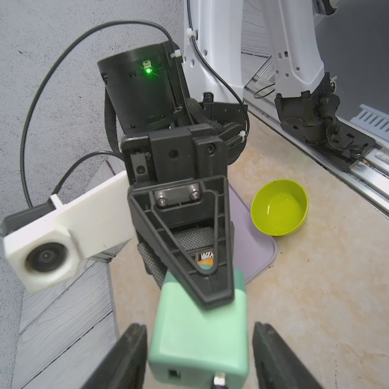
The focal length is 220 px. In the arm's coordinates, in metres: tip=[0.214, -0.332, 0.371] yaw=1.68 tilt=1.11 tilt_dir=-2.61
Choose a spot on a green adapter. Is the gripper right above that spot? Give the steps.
Green adapter: pixel (197, 346)
Where the gripper would land: (193, 330)
Gap right in the image ≈ 0.007 m
Gap up in the image ≈ -0.006 m
Image right, in the arm's axes = (cos(yaw), sin(yaw)) = (cos(1.68), sin(1.68)) = (-0.109, 0.994)
Image up, in the arm's axes = (-sin(yaw), cos(yaw)) = (-0.994, -0.109)
Move = gap right × image right + gap up × image up = 0.007 × (-0.109, 0.994) + (-0.006) × (-0.994, -0.109) = (0.005, 0.008) m
Target = tip + move = (0.214, -0.332) + (0.005, 0.008) = (0.219, -0.324) m
Distance to move = √(0.005² + 0.008²) = 0.009 m
Lined up (within 0.02 m)? 0.009 < 0.02, so yes
